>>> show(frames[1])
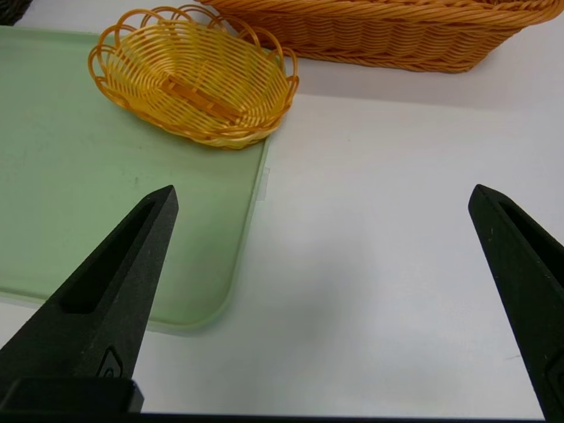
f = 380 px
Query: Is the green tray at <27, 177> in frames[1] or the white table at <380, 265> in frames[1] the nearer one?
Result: The white table.
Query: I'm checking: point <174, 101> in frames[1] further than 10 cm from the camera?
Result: Yes.
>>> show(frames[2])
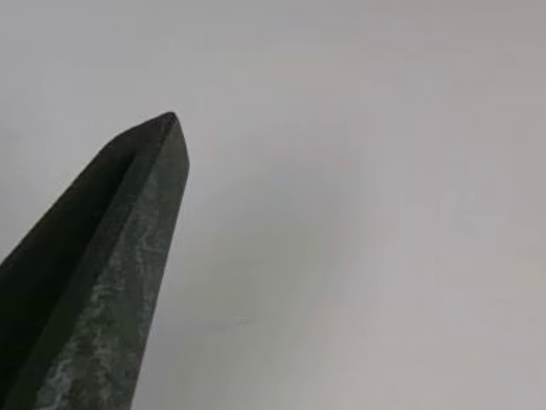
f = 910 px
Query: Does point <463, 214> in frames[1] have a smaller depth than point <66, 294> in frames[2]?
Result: No.
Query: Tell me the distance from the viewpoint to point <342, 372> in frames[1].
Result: ~25.2 cm.
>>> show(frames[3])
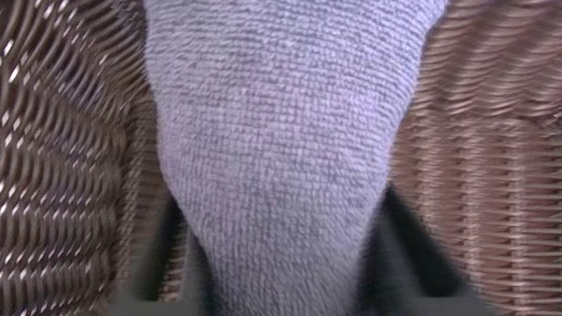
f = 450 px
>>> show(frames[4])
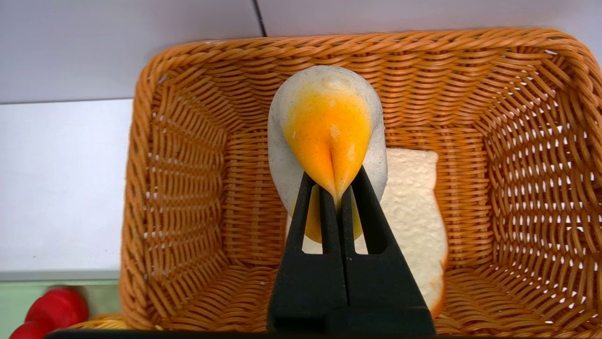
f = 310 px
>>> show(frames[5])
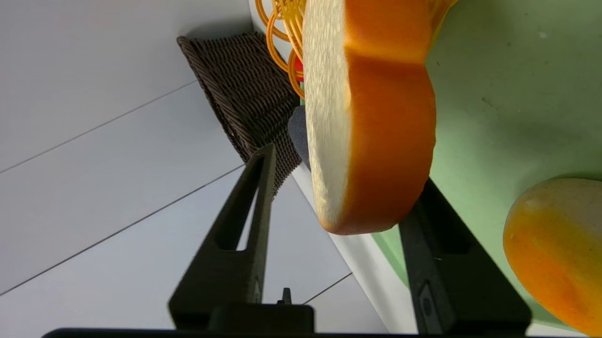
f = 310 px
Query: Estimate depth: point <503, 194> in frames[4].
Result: ~23.9 cm.
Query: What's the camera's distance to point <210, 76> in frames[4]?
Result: ~21.5 cm.
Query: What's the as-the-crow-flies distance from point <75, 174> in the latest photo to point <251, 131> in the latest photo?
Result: ~38.0 cm.
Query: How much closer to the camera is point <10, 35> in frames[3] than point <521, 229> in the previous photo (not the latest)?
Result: 7.8 cm.
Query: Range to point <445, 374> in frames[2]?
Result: ~26.5 cm.
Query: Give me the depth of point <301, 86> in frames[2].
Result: ~29.7 cm.
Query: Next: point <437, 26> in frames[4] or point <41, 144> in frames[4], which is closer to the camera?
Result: Point <437, 26> in frames[4].
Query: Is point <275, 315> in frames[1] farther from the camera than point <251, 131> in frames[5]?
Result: No.
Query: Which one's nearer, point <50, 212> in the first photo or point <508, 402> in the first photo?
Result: Point <508, 402> in the first photo.
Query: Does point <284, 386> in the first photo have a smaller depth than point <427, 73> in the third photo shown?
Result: No.
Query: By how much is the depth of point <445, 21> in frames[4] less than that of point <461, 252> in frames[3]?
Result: 3.7 cm.
